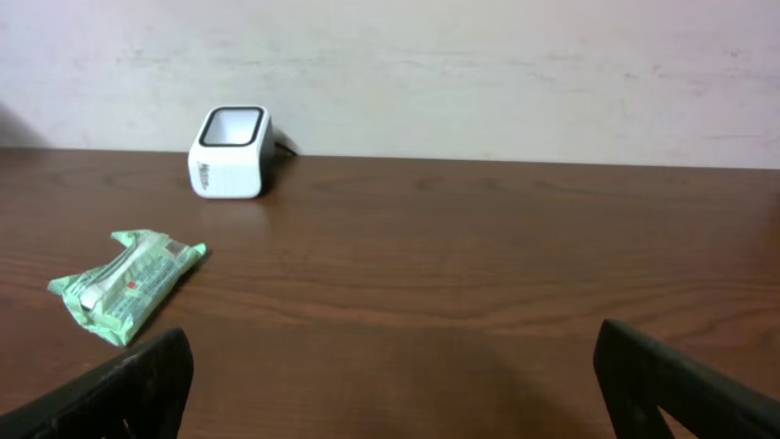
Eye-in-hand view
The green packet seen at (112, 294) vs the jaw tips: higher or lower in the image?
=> Higher
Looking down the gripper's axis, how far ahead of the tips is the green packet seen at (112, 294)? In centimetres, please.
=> 17.2 centimeters
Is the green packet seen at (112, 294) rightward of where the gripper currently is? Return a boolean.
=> False
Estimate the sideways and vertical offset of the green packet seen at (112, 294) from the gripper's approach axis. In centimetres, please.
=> Left: 20.8 centimeters, then down: 10.5 centimeters
